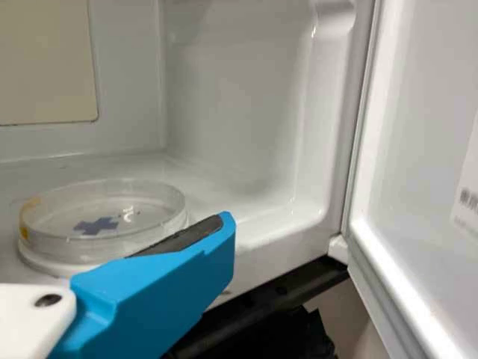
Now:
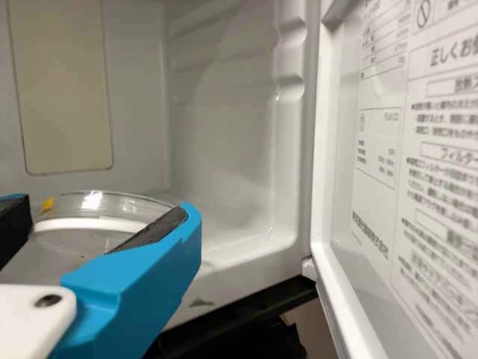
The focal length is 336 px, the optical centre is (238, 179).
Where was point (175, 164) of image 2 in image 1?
[173, 119]
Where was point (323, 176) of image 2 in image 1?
[376, 137]
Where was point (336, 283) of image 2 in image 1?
[403, 281]
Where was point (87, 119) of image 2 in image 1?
[66, 58]
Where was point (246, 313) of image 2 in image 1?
[266, 303]
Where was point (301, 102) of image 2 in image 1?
[349, 35]
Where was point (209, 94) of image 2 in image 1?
[218, 31]
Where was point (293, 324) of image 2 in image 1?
[316, 311]
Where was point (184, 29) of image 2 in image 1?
out of view
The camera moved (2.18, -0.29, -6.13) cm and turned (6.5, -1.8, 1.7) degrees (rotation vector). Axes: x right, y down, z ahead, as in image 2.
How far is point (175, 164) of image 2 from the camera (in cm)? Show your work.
Same point in image 1: (173, 119)
Lens distortion: small
With the camera's turn undone = (173, 119) rotated by (-6.5, 1.8, -1.7) degrees = (184, 160)
Shift in x = 184 - 175 = 9 px, too small to triangulate
Depth ≈ 46.9 cm
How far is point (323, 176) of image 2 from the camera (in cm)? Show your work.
Same point in image 1: (376, 137)
Lens distortion: small
With the camera's turn undone = (376, 137) rotated by (-6.5, 1.8, -1.7) degrees = (387, 171)
Shift in x = 387 - 323 = 64 px
Pixels from centre = 387 - 238 = 149 px
Depth = (focal length × move right - pixels from centre × move ahead) / shift = (336 × 2.18 - 149 × (-6.13)) / 64 = (732.48 - (-913.37)) / 64 = 1645.85 / 64 = 25.7 cm
